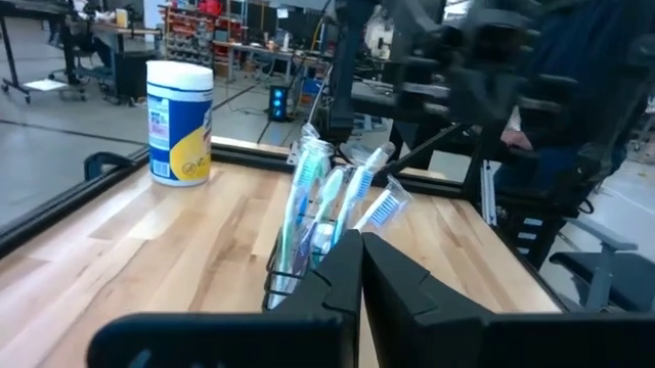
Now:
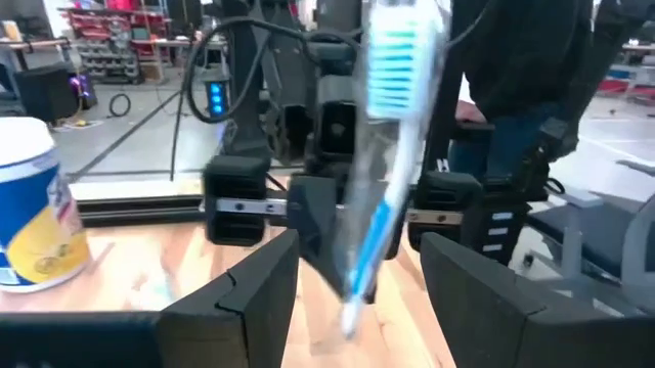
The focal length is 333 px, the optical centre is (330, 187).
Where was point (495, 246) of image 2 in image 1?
[522, 250]
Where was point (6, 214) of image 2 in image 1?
[179, 124]
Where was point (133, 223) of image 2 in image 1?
[234, 164]
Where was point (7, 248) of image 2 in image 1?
[171, 148]
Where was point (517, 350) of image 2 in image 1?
on the gripper
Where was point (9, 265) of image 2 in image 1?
[168, 161]
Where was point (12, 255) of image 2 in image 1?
[172, 154]
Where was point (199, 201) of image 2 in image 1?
[285, 157]
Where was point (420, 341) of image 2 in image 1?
[453, 273]
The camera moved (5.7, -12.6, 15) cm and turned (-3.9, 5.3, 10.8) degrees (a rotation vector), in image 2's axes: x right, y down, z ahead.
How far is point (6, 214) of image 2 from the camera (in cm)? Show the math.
Same point in image 1: (179, 124)
Lens distortion: small
Without the rotation = (179, 124) rotated by (3.9, -5.3, -10.8) degrees = (126, 131)
Disparity in x = 126 − 6 = 120 px
Pixels from centre = 126 − 330 = -204 px
Depth = (focal length × move right − pixels from centre × move ahead) / disparity = (333 × 5.7 − (-204) × 15) / 120 = (1898.1 − (-3060)) / 120 = 4958.1 / 120 = 41.3 cm
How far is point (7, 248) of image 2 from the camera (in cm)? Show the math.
Same point in image 1: (171, 148)
Lens distortion: small
Without the rotation = (171, 148) rotated by (3.9, -5.3, -10.8) degrees = (123, 158)
Disparity in x = 123 − 7 = 116 px
Pixels from centre = 123 − 330 = -207 px
Depth = (focal length × move right − pixels from centre × move ahead) / disparity = (333 × 5.7 − (-207) × 15) / 116 = (1898.1 − (-3105)) / 116 = 5003.1 / 116 = 43.1 cm
